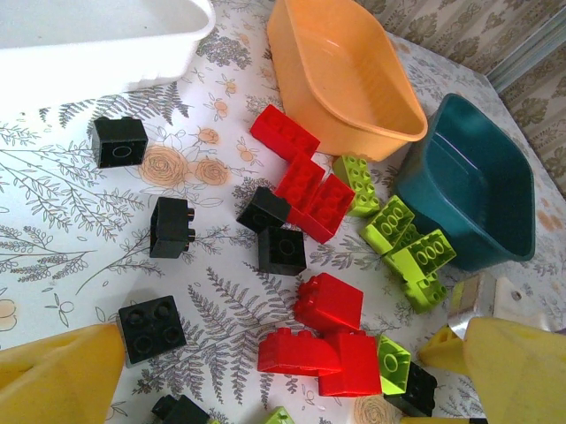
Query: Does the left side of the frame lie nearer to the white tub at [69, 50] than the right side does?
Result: yes
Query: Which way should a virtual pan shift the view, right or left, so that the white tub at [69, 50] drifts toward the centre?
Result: left
